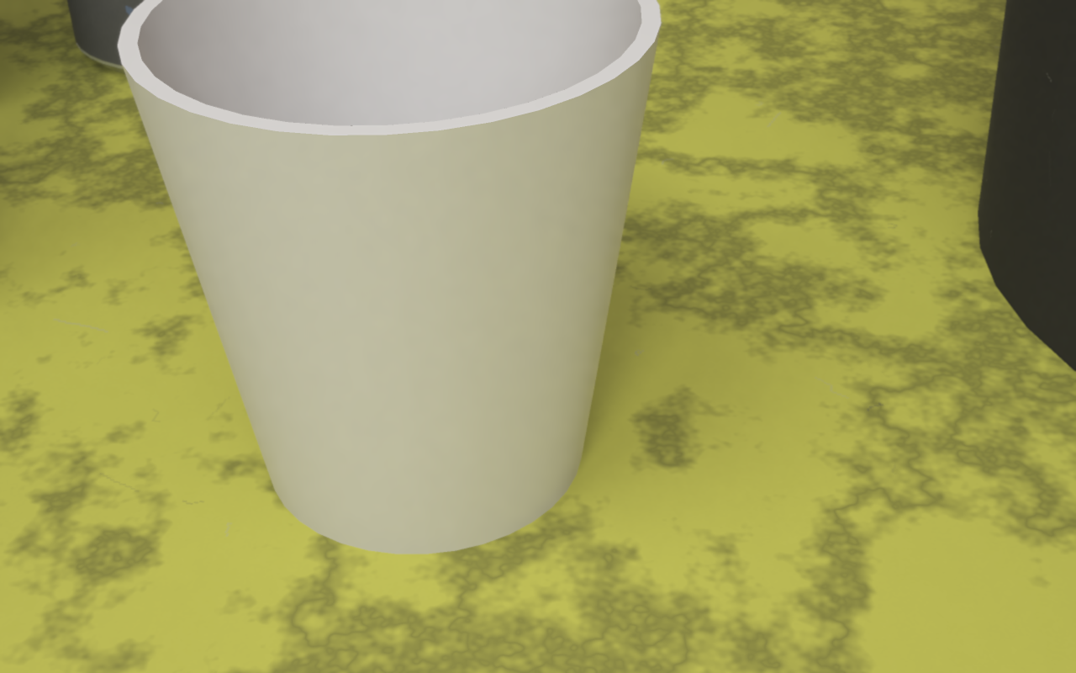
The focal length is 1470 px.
estimated 3D distance, the surface at (136, 527) to the cup near (403, 241): 9.0 cm
estimated 3D distance, the surface at (592, 38) to the surface at (511, 512): 8.4 cm
estimated 3D distance, the surface at (305, 587) to the surface at (577, 5): 11.2 cm
estimated 3D distance, the surface at (591, 426) to the surface at (342, 114): 7.7 cm
the cup near (403, 241) observed depth: 21.2 cm
